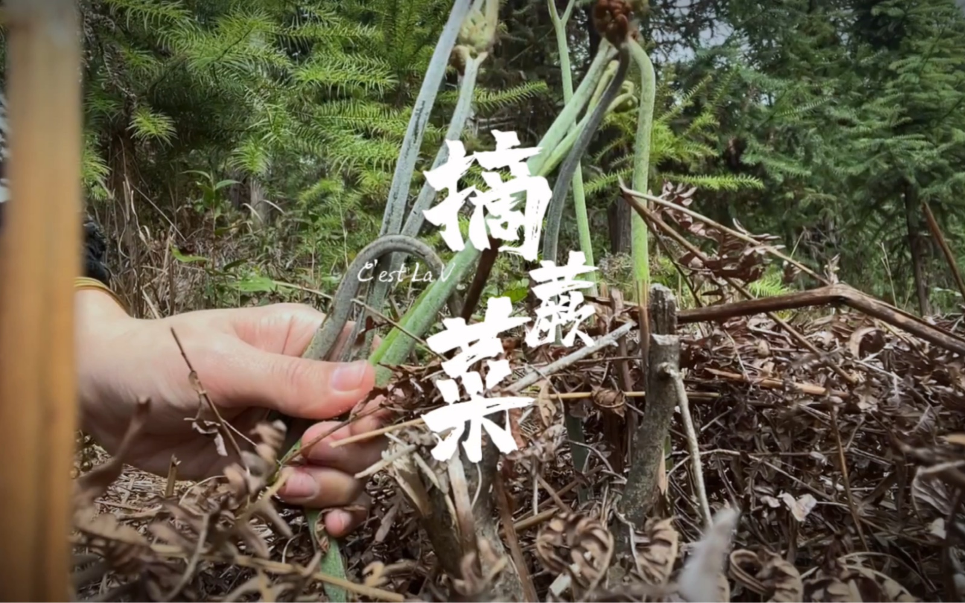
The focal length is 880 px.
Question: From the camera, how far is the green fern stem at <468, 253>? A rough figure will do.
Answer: 0.48 m.

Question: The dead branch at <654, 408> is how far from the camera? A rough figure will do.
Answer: 0.39 m.

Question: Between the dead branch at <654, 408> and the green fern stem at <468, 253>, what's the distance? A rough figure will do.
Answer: 0.14 m.

